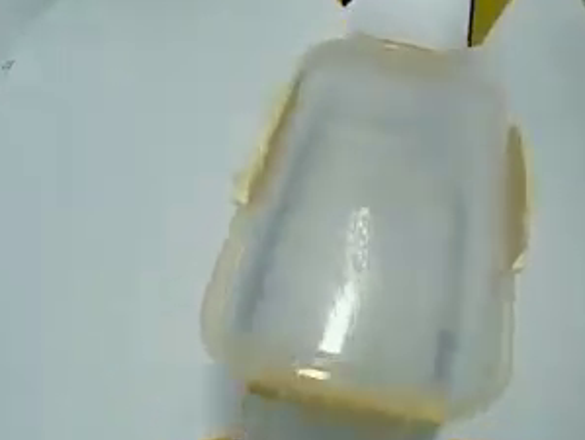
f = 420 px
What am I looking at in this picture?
It's a slightly blurry view of a clear, rounded rectangular container with yellowish flaps or clips along its sides, resting on a plain whitish surface, with a bright reflection on it.
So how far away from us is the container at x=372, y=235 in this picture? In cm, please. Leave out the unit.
22.7
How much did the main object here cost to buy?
The photo gives no sign of its price, so I can't tell.
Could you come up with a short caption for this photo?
A translucent container with yellowish edges on a pale surface.
